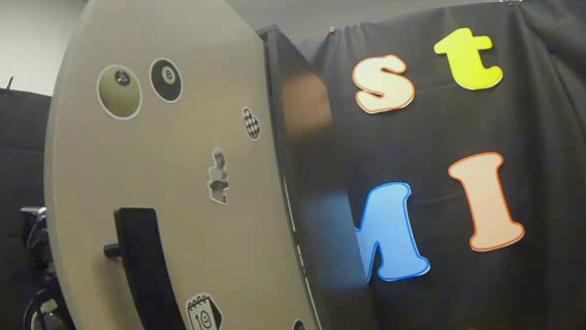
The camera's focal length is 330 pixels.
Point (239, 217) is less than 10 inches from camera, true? nope
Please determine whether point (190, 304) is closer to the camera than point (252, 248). yep
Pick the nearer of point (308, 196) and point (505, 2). point (308, 196)
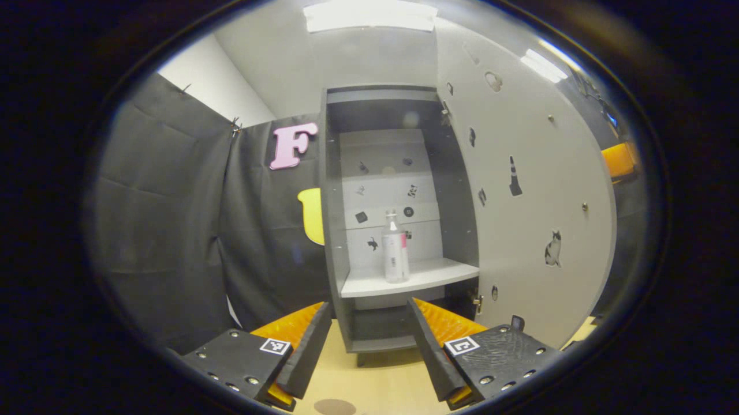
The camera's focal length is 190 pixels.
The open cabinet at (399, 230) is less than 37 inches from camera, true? yep
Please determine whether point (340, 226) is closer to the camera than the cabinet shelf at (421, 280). nope
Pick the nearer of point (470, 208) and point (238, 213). point (470, 208)
